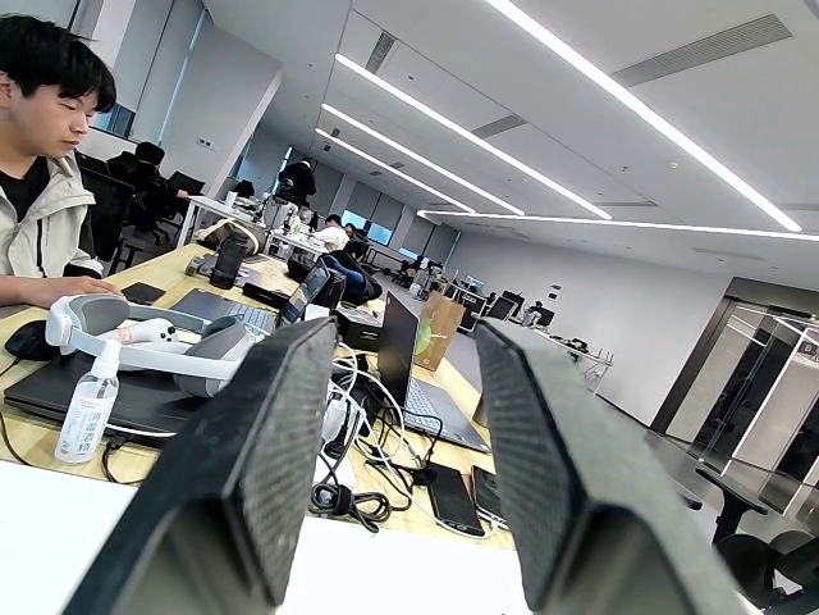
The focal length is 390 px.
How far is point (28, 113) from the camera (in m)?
0.758
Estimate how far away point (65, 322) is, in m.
0.509
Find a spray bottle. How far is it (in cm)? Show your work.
Location: (90, 405)
Edge pixels: (69, 463), (116, 338)
Apparent size = sqrt((116 - 69)^2 + (463 - 338)^2) = 134 px
Physical size: about 14.5 cm
Depth = focal length * physical size / apparent size = 390 * 14.5 / 134 = 42.2 cm
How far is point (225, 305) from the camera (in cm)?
114.0
